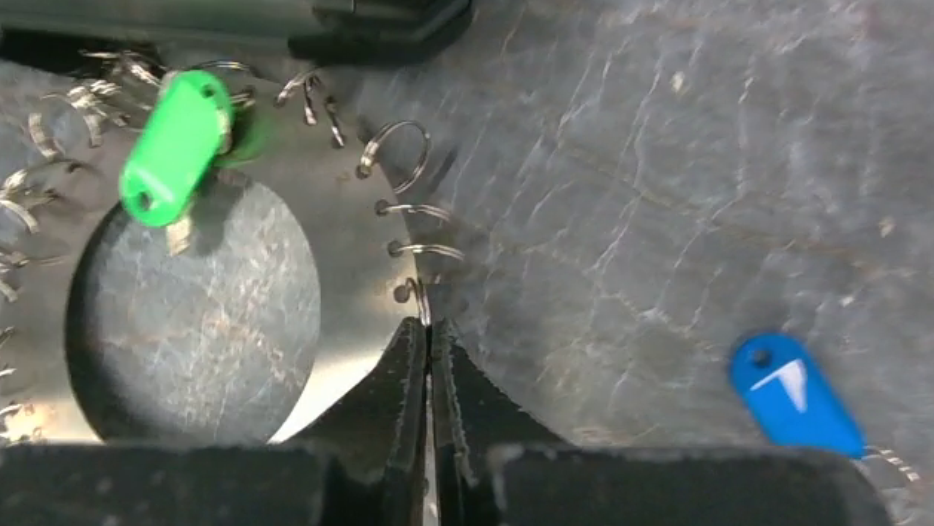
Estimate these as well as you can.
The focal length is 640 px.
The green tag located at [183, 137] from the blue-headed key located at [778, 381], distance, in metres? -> Estimated: 0.179 m.
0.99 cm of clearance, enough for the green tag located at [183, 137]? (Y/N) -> N
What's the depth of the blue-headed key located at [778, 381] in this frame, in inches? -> 7.1 in or so.
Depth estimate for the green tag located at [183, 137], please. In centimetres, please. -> 17.4 cm from the camera.
